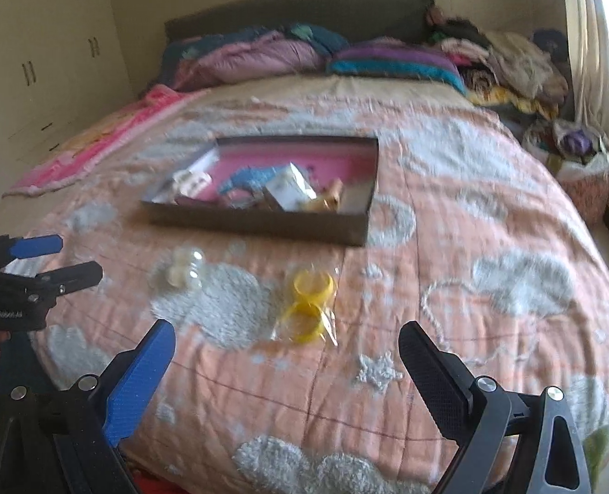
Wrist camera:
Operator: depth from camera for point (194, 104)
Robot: 992 mm
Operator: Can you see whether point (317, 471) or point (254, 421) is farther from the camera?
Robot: point (254, 421)
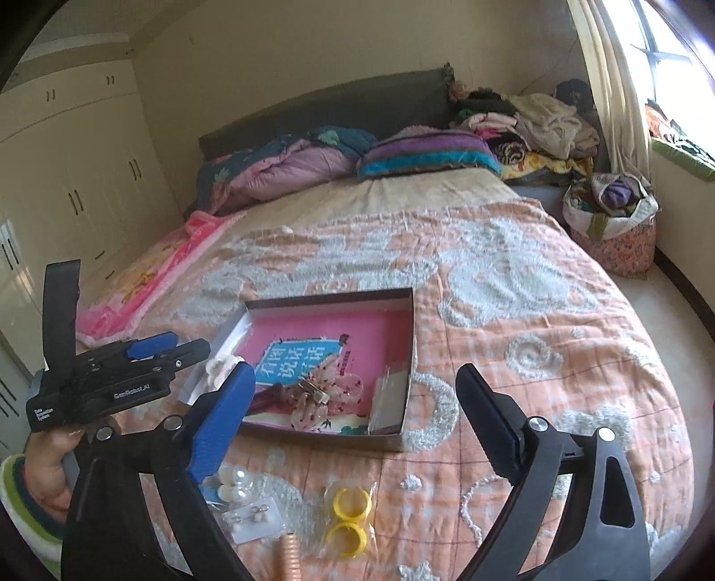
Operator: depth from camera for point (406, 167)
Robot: 1063 mm
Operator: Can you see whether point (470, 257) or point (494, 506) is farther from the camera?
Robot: point (470, 257)
